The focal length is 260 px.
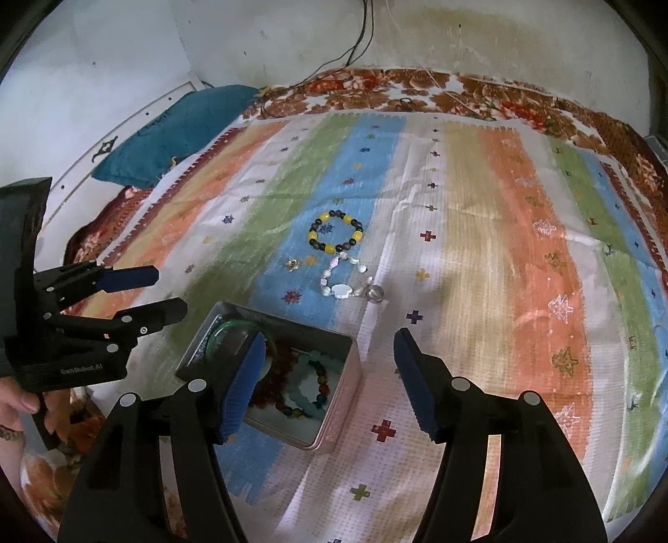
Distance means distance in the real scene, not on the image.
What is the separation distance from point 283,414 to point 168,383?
0.150m

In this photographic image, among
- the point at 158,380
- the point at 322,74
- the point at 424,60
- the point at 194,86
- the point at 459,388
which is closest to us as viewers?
the point at 459,388

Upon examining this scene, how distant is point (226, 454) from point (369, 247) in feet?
0.947

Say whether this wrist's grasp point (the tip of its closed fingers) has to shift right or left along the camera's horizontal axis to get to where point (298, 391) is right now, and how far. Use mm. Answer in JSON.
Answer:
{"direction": "left", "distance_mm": 35}

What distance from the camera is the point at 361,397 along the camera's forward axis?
0.693 ft

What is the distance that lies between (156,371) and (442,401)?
0.325m

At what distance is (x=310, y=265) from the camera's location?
32.6cm

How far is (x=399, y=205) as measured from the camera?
356 mm

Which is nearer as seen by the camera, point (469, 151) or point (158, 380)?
point (158, 380)

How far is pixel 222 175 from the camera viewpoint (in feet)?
1.774

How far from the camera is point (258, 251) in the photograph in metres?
0.359

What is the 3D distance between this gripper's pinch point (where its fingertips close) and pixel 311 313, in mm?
156

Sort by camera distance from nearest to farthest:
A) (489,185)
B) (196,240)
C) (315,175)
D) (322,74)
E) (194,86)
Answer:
1. (489,185)
2. (196,240)
3. (315,175)
4. (322,74)
5. (194,86)

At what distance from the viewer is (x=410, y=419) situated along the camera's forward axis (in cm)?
18.7

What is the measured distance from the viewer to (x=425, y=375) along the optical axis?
3.27 inches

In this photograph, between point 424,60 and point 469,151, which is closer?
point 469,151

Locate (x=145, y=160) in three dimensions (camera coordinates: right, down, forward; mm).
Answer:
(-624, -374, 618)

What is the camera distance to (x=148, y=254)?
0.416 meters

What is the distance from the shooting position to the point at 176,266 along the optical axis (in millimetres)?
370

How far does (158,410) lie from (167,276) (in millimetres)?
369

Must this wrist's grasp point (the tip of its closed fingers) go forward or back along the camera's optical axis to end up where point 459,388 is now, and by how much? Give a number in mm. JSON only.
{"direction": "back", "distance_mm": 57}

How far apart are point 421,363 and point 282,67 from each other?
117.0 cm

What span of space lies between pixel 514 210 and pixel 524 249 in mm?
81

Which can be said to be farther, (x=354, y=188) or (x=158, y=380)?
(x=354, y=188)

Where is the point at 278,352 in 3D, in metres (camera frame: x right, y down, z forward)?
(-0.057, 0.082, 0.253)

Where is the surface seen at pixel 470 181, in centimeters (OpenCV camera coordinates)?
(22.7, -15.2, 36.4)

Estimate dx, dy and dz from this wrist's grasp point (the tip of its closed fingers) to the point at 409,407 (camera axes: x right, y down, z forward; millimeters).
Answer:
(65, 80, 65)
